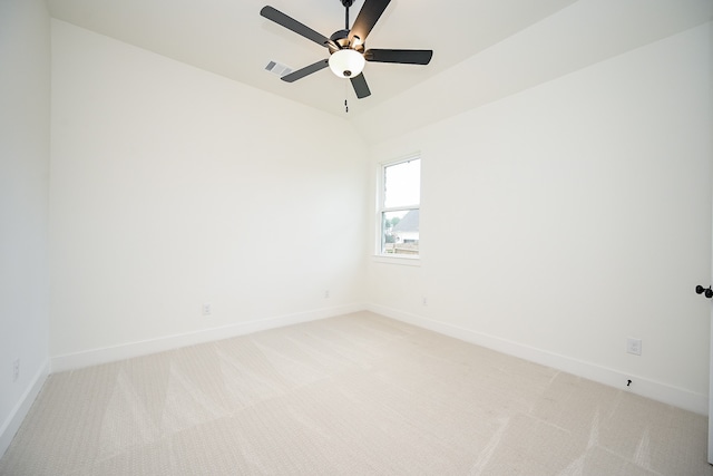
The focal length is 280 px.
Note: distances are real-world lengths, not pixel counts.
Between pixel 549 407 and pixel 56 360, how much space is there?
3814 mm

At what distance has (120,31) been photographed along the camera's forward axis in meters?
2.40

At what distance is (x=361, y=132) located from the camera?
4.31m

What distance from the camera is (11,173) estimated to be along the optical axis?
159 centimetres

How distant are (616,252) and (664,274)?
0.30 meters

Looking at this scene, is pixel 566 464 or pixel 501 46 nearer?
pixel 566 464

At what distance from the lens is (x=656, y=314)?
2.04 m

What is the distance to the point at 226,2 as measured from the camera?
211cm

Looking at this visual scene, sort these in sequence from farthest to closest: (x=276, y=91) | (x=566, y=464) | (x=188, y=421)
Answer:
(x=276, y=91) > (x=188, y=421) > (x=566, y=464)

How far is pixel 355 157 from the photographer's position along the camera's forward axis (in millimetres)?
4352

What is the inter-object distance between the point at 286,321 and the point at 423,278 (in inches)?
73.4

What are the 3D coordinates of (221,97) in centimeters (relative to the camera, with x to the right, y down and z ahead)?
(-150, -156, 308)

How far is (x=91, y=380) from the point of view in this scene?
2162mm

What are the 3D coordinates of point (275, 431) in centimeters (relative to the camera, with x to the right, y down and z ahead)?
(-48, 114, 164)

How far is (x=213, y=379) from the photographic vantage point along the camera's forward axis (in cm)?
222

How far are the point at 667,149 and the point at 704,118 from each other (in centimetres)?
24

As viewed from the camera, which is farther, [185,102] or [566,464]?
[185,102]

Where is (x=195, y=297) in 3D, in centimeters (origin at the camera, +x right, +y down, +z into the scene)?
(-171, 63, 294)

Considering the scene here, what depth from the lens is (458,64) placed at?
9.04 feet

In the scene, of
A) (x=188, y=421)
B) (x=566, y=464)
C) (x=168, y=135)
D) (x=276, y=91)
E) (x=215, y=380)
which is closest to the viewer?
(x=566, y=464)

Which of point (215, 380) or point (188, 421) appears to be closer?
point (188, 421)

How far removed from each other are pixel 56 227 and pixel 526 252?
4.16 meters

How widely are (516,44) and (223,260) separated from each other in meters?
3.53
